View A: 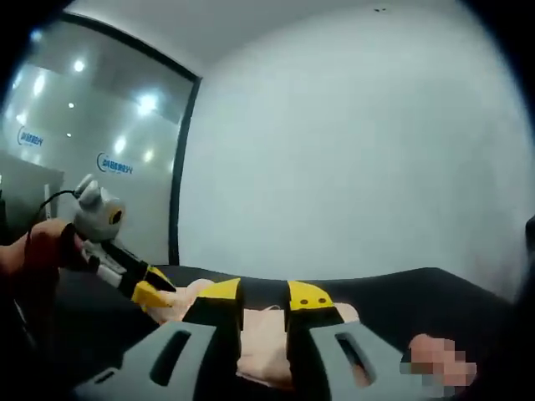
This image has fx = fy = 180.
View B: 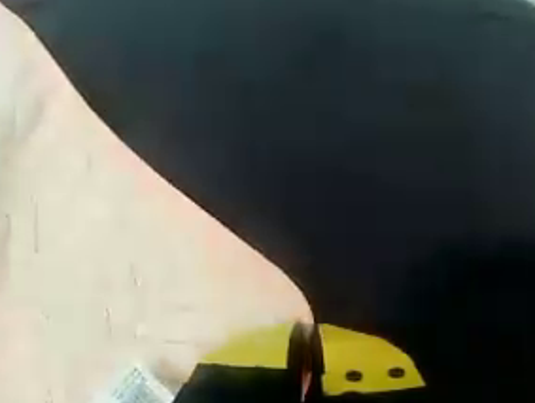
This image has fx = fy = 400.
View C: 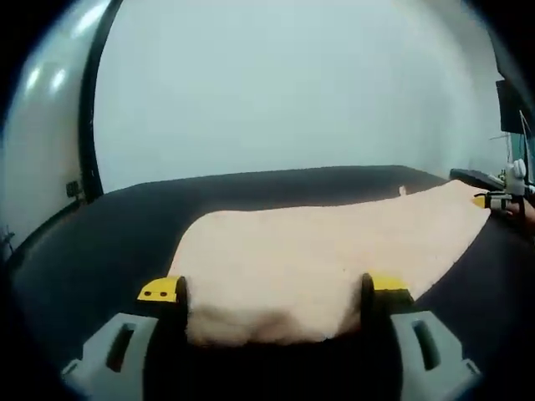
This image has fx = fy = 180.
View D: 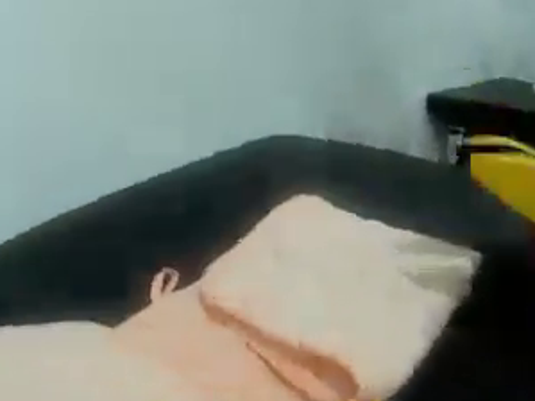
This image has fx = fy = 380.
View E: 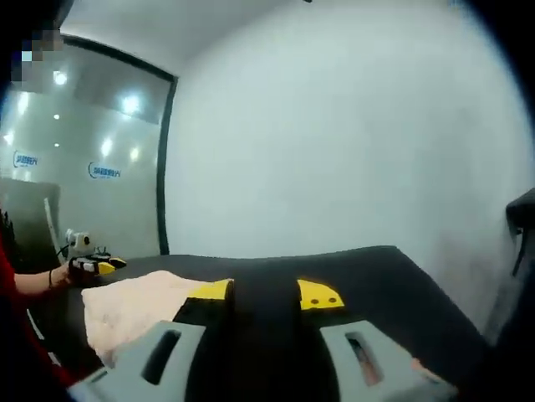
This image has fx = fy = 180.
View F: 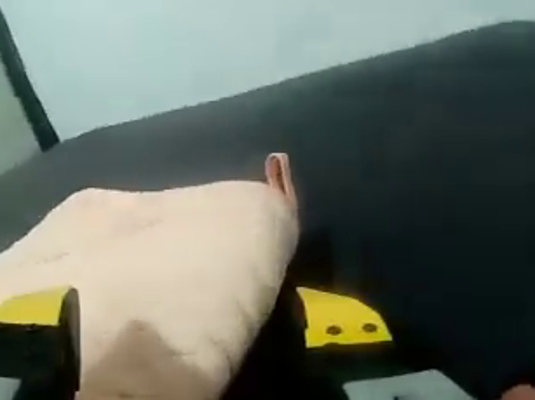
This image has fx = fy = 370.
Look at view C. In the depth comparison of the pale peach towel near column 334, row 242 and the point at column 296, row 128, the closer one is the pale peach towel near column 334, row 242.
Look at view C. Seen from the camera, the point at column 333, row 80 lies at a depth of 45 centimeters.
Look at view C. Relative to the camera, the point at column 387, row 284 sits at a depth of 8 centimeters.
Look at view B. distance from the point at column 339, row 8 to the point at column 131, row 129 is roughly 16 centimeters
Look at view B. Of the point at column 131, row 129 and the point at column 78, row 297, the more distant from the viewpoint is the point at column 131, row 129.
